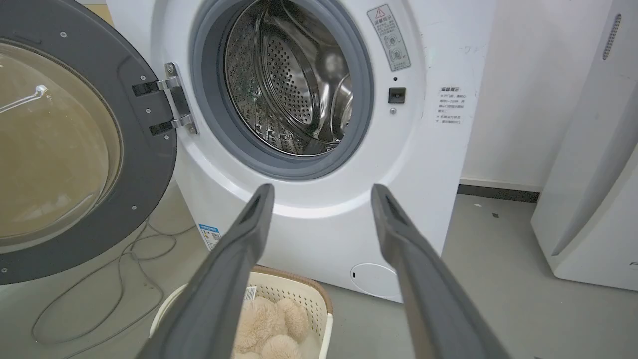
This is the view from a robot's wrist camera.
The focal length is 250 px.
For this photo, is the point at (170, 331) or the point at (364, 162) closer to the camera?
point at (170, 331)

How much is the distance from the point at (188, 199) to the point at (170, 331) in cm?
64.7

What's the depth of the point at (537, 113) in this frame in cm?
69.3

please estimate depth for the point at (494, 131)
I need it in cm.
75.8

